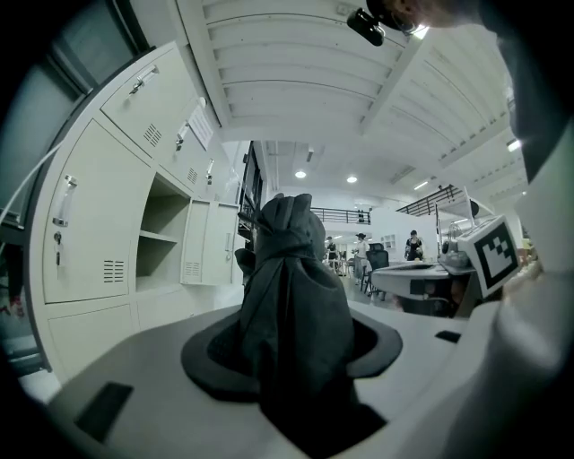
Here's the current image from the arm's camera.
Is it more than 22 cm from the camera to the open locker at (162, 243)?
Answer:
yes
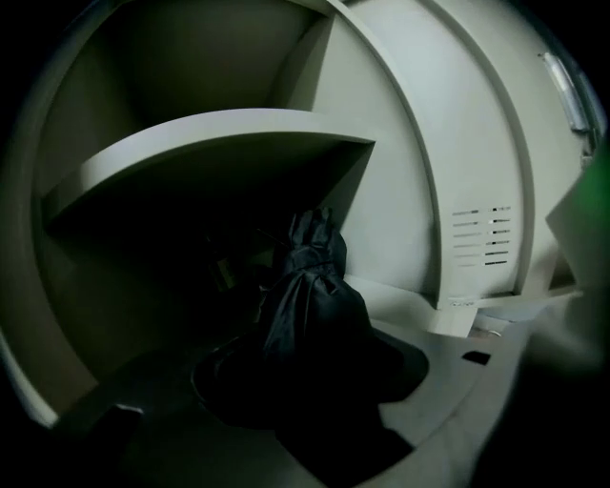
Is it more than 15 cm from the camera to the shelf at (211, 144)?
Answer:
no
